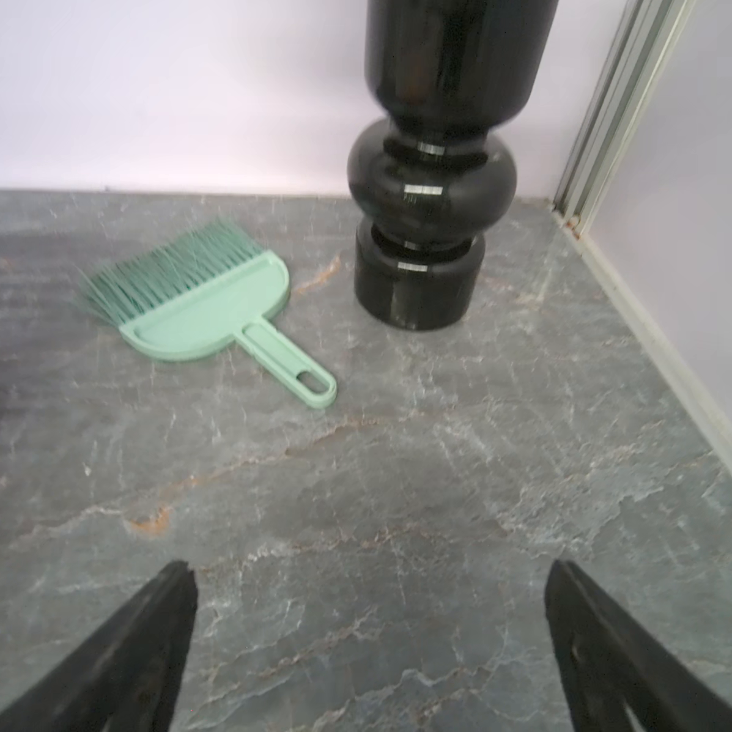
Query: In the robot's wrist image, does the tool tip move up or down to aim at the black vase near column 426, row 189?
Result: up
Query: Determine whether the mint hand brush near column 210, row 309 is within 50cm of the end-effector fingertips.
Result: yes
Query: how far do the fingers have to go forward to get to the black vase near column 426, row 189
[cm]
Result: 17.0
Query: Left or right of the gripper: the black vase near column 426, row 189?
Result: right
